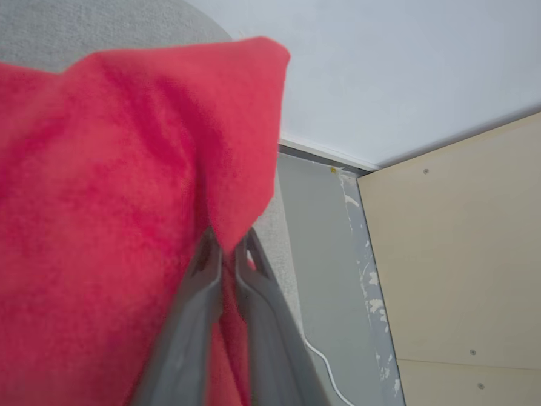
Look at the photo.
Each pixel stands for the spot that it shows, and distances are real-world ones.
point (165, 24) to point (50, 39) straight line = 0.090 m
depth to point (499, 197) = 0.667 m
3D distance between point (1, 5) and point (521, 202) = 0.815 m
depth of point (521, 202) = 0.636 m
